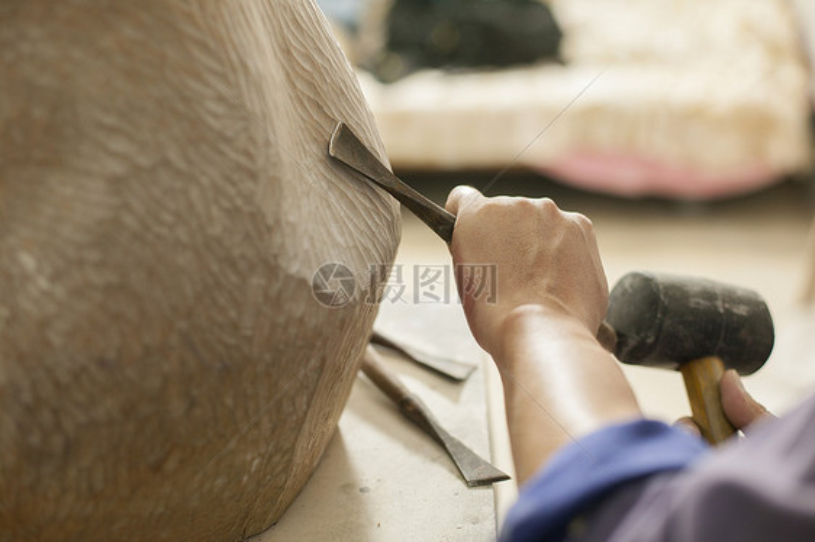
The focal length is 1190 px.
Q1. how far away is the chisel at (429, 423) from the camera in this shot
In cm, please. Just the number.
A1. 73.0

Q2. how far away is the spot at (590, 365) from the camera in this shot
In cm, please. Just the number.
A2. 53.4

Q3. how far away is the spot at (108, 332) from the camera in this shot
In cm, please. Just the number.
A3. 52.2

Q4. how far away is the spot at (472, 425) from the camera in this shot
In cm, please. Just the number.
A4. 74.9

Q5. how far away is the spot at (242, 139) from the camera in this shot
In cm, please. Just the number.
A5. 54.7

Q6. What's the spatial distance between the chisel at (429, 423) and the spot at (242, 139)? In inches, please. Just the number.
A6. 10.0

